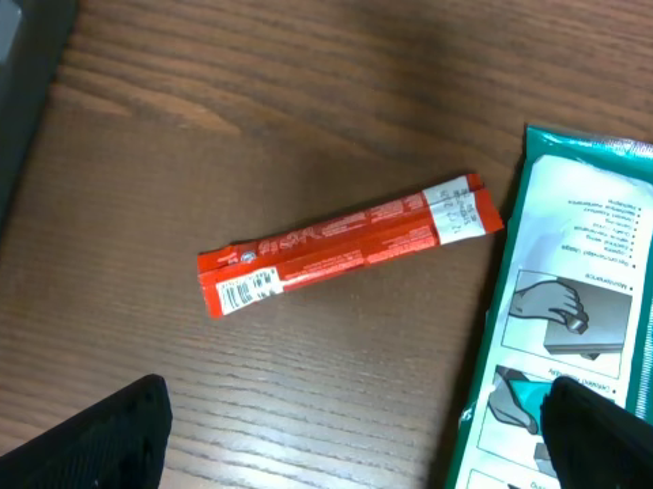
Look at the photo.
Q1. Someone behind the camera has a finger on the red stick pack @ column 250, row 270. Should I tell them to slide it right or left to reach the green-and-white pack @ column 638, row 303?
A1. Right

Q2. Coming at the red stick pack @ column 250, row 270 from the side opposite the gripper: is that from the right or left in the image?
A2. Left

